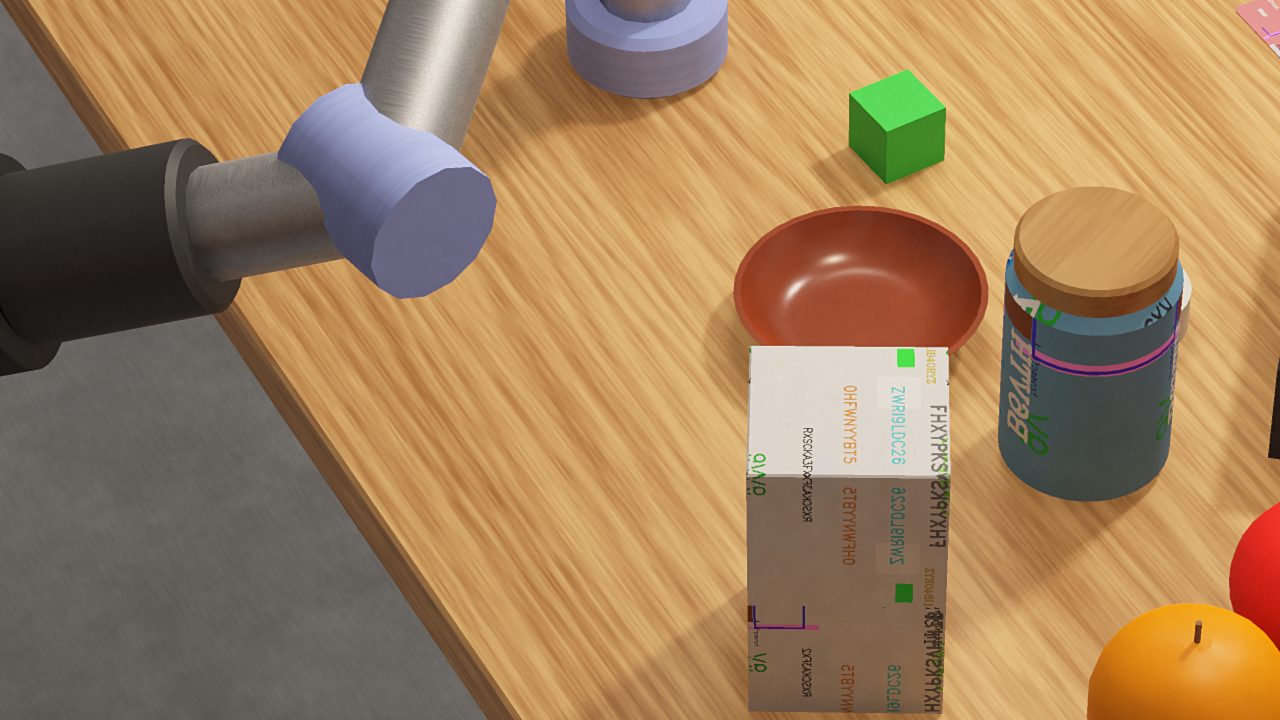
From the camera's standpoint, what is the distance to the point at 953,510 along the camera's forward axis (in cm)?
177.3

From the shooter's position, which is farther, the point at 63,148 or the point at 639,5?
the point at 63,148

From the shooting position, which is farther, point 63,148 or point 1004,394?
point 63,148

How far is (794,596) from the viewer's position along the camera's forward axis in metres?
1.650

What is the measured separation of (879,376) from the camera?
1.641 meters

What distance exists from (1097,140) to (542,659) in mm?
391

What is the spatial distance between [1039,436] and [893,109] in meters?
0.217

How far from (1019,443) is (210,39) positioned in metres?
0.463

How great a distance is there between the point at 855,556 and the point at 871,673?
0.216 feet

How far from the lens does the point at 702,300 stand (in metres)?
1.868

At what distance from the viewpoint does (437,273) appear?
1581 mm

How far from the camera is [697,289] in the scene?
1873 mm

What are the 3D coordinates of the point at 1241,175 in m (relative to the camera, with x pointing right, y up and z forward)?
(0.266, 0.081, 1.918)

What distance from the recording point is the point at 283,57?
1.993 metres

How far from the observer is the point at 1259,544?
5.502 ft

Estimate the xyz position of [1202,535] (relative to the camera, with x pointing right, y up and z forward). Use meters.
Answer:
(0.228, -0.071, 1.760)

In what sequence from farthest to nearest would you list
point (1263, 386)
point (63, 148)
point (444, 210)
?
point (63, 148), point (1263, 386), point (444, 210)
